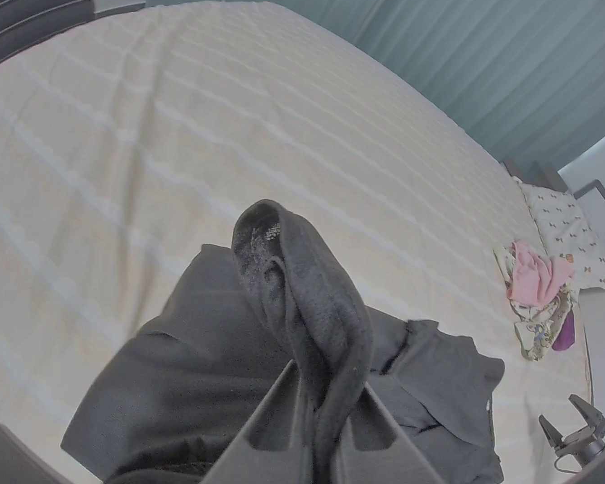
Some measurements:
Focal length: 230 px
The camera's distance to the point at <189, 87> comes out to 299 millimeters.
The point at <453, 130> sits 845 millimeters from the camera.
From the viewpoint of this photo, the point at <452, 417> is 192 millimeters away.
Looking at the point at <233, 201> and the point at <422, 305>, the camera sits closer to the point at <233, 201>.
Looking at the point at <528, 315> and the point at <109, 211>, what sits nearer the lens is the point at <109, 211>.
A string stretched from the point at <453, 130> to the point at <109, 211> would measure 1164 millimeters.
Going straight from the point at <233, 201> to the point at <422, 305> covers 268 millimeters.
